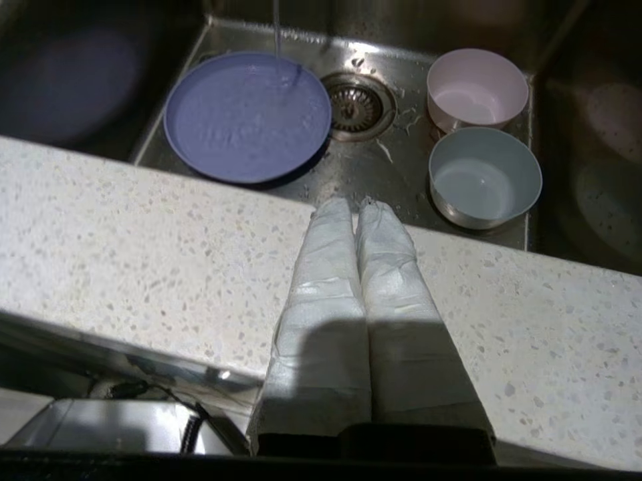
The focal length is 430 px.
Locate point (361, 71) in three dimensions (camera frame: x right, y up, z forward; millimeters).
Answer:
(56, 237, 606)

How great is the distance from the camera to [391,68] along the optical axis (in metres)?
0.61

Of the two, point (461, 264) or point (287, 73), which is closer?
point (461, 264)

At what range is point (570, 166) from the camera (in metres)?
0.46

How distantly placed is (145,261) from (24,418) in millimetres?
1067

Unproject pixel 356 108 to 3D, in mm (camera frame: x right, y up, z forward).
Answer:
(46, 175, 573)

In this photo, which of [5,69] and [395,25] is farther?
[395,25]

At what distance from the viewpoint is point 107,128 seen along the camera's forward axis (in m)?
0.48

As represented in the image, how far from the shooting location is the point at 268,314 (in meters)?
0.22

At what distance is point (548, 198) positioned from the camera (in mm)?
494

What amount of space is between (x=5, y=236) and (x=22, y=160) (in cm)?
5.3

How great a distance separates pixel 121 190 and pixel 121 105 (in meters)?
0.30

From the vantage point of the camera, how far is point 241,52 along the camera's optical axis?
1.867ft

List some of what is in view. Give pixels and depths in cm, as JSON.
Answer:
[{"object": "bowls", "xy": [485, 176], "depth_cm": 52.1}, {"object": "white counter", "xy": [82, 241], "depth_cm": 23.8}, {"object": "plate", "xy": [247, 115], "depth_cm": 54.2}]

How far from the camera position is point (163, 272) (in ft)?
0.76

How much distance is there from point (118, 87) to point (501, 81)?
469 millimetres

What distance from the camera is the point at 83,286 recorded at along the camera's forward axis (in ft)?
0.74

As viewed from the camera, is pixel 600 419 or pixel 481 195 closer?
pixel 600 419
